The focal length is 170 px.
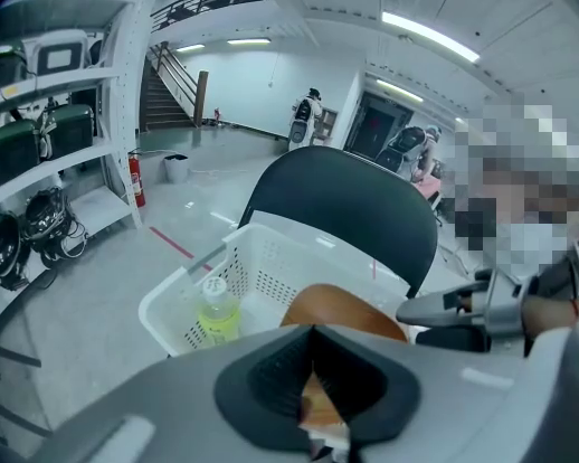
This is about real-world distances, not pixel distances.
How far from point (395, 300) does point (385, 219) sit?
0.164 meters

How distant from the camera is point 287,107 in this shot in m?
3.561

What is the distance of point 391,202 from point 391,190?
0.026m

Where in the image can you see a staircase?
[169,84]

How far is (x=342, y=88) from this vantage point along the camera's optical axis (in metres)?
2.931

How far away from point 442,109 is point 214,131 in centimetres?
587.9

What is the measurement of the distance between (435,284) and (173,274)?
195.8 centimetres

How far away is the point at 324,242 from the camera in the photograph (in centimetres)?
141.2

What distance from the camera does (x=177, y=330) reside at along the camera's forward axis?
21.9cm

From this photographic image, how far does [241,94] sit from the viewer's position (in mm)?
3756

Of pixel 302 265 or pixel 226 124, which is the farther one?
pixel 226 124

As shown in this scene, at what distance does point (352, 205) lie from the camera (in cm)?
33.6

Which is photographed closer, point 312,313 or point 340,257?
point 312,313

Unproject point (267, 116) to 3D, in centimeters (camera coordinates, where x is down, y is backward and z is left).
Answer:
(-289.1, -384.1, 60.3)

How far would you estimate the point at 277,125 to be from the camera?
3.857 metres

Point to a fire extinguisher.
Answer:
(133,180)

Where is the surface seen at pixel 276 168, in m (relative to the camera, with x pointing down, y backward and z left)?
(-0.143, -0.371, 0.030)

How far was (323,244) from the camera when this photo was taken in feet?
4.525
